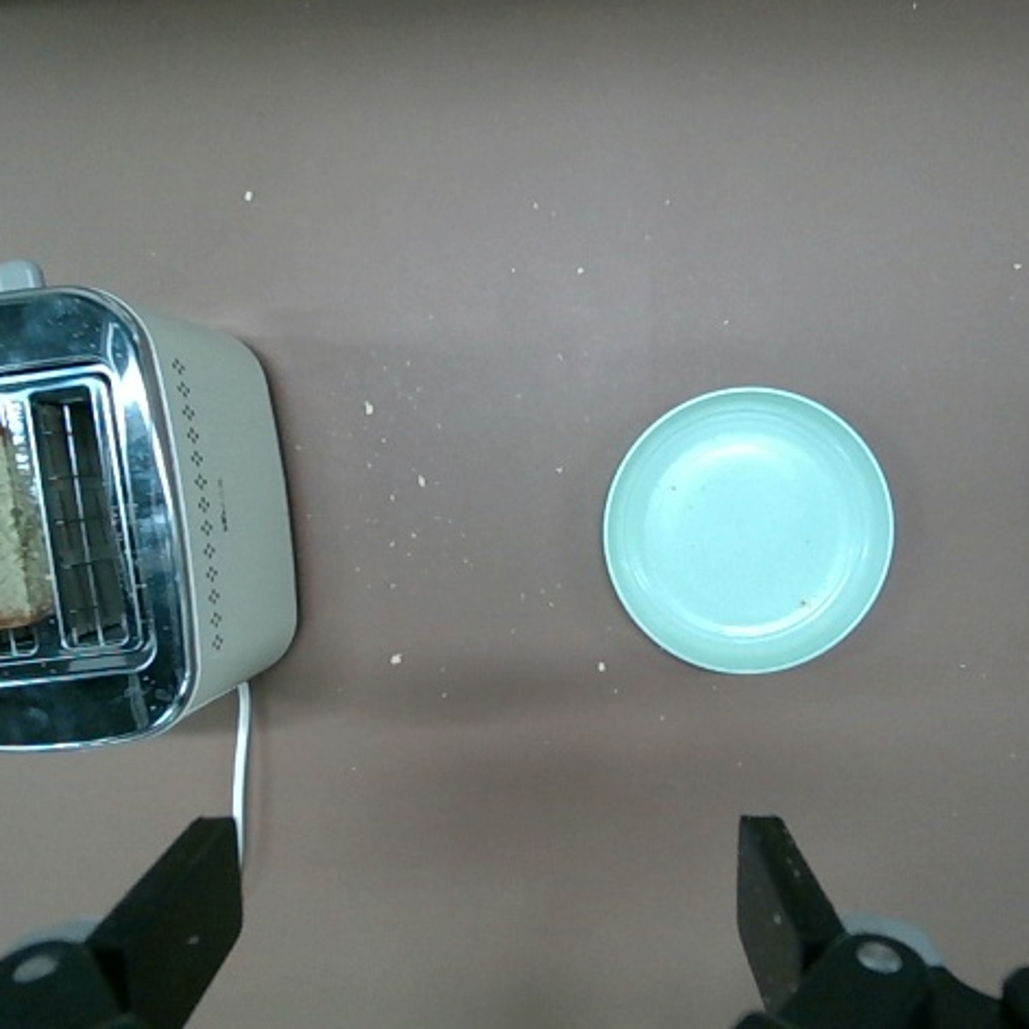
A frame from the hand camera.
1. Panning which way, left or right, would carry the toaster out of view before it ever reaches the centre?
Right
2. In an upside-down mirrored copy of this picture, flipped only top to bottom, which half holds the toaster: left or right?
Left
